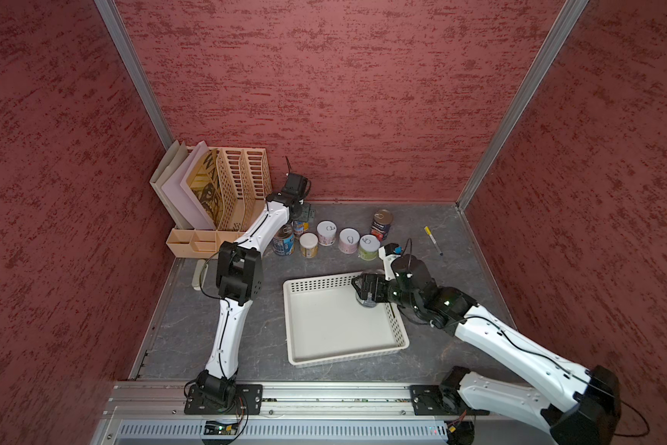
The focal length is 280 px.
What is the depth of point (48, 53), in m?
0.578
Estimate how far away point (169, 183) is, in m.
0.883
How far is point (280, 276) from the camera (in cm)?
99.9
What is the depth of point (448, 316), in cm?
51.7
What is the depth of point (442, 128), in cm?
99.1
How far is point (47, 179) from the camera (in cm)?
57.7
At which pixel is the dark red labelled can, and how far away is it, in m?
(383, 217), 1.039 m
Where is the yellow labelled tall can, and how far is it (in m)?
(301, 226), 1.041 m
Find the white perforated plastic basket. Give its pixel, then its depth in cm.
(326, 321), 90.1 cm
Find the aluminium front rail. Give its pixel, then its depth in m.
(283, 402), 0.763 m
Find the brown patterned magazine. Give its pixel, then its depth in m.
(203, 181), 0.984 m
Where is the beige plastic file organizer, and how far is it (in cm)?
(247, 173), 110.1 cm
